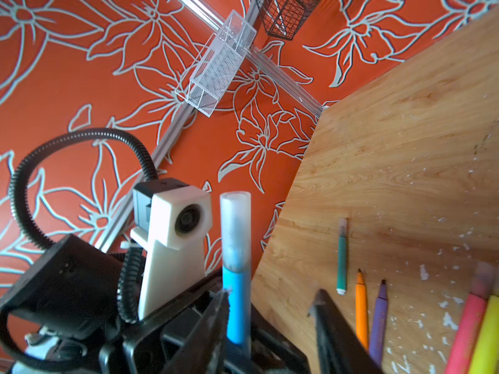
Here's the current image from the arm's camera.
After the wrist spins the camera 180 degrees about its viewing axis, where does the orange pen at (360, 286) appear, left or right?
left
Could the gripper sweep through the whole right half of the photo and hit the purple pen at (379, 321)?
yes
